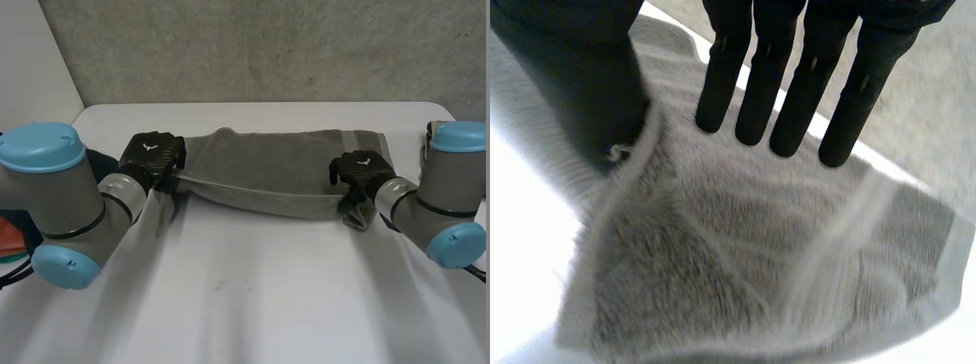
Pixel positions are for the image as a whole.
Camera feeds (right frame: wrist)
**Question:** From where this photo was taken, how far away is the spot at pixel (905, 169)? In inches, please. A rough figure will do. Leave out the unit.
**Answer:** 21

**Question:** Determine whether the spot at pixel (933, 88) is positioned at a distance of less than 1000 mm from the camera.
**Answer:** yes

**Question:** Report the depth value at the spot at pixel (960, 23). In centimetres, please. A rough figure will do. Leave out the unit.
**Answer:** 44

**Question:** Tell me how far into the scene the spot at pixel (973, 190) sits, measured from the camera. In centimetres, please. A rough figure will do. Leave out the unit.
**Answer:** 48

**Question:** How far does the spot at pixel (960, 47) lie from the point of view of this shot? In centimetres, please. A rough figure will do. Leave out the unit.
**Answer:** 45

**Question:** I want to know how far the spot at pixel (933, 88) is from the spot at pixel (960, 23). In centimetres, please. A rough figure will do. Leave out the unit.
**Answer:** 9

